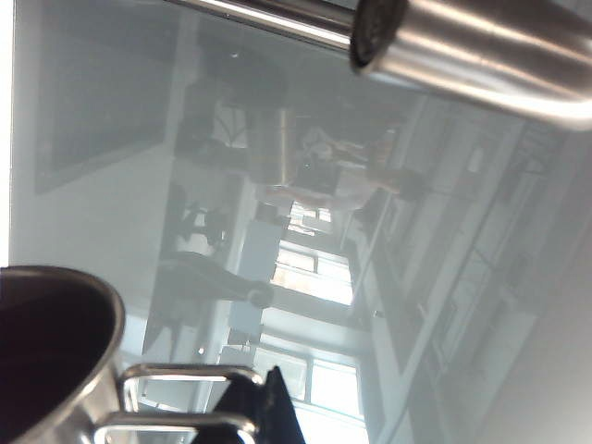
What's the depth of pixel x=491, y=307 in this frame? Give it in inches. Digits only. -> 14.9
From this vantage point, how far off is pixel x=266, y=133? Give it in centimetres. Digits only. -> 33.8
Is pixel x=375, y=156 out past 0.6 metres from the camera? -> nope
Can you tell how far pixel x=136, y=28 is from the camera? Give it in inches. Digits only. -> 12.5
